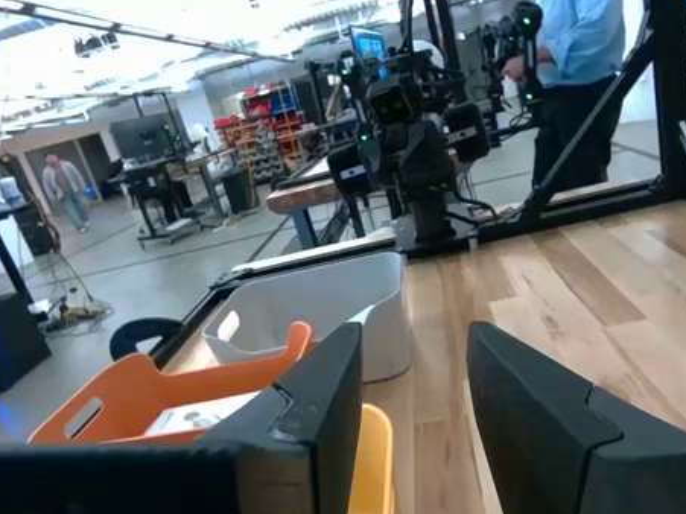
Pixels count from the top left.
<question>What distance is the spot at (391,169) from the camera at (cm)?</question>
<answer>65.8 cm</answer>
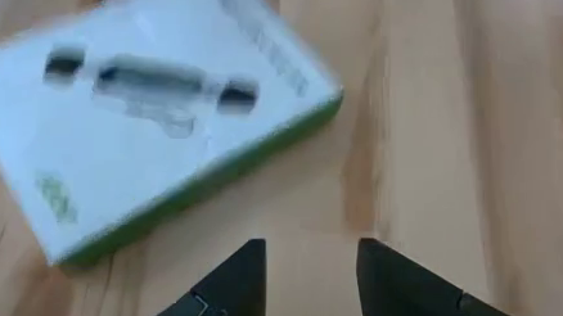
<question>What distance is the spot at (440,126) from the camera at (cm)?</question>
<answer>17.2 cm</answer>
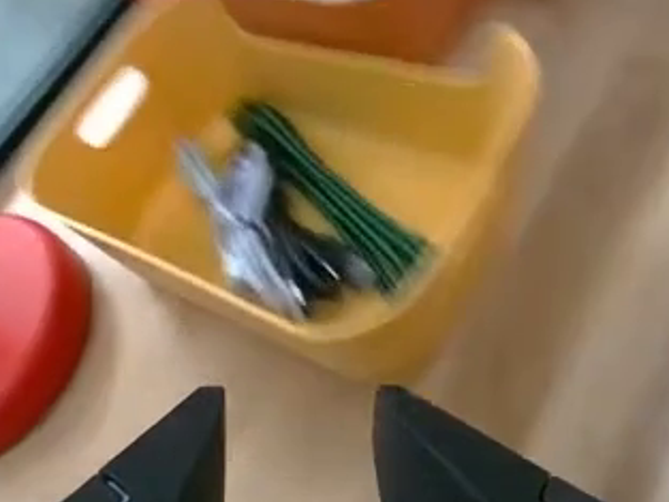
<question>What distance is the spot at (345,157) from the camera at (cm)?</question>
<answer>36.4 cm</answer>
